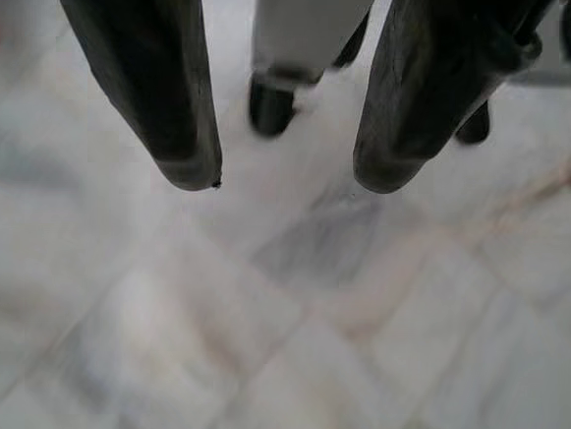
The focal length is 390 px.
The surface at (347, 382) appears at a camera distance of 644 mm.
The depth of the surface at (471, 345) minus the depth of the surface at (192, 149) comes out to 602 mm.
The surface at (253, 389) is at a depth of 628 mm.
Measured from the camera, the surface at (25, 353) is 592 mm away.
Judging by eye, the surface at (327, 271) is 633 mm from the camera.
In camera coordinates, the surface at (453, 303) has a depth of 664 mm.
